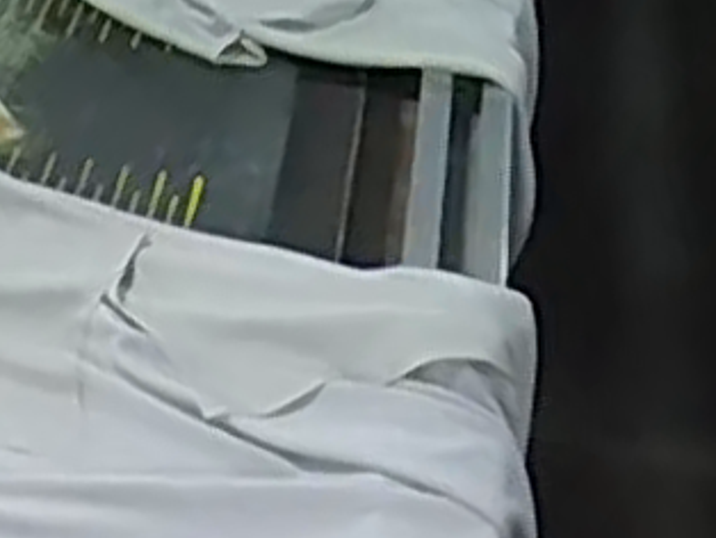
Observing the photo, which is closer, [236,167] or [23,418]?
[23,418]

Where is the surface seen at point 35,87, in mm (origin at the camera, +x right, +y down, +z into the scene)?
(-180, -101, 833)

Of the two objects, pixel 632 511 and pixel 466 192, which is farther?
pixel 632 511

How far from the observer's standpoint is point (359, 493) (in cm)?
62.1

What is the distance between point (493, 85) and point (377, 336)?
0.23 m

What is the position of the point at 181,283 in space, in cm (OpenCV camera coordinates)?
(-8.5, 0.7, 71.6)

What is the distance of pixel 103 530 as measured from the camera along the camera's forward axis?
608 mm

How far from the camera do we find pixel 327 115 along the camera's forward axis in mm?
844

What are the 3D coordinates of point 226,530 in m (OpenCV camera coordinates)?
(-0.054, 0.108, 0.612)

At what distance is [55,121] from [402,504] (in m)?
0.33

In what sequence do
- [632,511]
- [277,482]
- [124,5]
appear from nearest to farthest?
[277,482] < [124,5] < [632,511]

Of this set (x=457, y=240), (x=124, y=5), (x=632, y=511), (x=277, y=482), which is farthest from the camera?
(x=632, y=511)

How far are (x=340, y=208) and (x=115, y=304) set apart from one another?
145 millimetres

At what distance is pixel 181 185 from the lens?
786mm

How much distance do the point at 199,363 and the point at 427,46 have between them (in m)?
0.29

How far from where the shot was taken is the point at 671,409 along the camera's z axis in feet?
6.50

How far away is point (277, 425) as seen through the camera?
650mm

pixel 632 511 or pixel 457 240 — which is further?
pixel 632 511

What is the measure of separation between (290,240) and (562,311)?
1286 mm

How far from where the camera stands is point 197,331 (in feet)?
2.26

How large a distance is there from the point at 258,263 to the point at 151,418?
10.7 cm

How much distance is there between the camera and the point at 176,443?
2.116 feet

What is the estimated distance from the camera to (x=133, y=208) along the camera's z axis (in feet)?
2.52
